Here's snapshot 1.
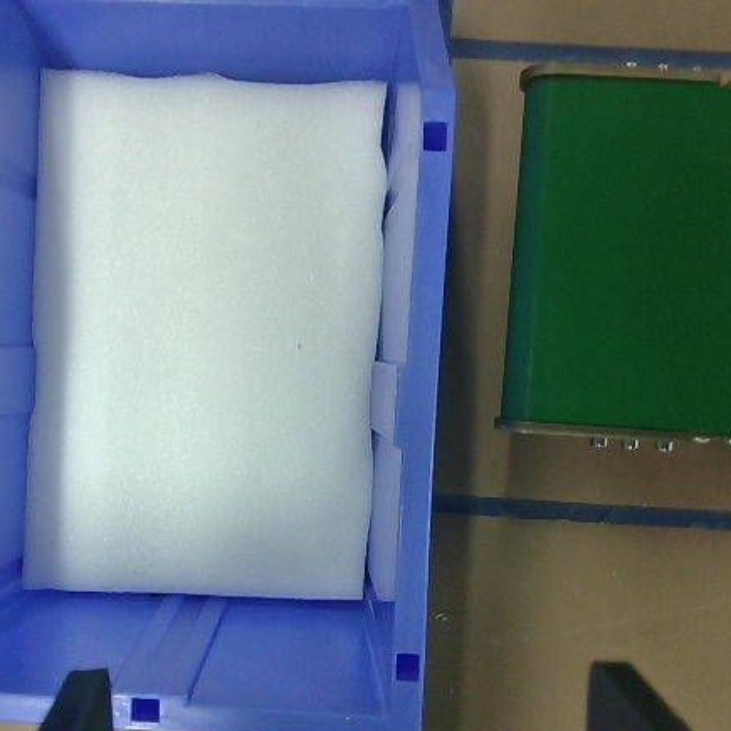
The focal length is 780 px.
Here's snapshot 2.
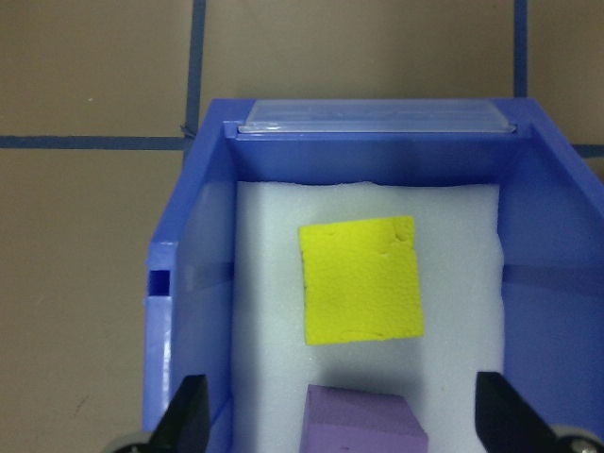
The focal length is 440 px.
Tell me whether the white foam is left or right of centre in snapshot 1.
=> Left
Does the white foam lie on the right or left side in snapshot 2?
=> Right
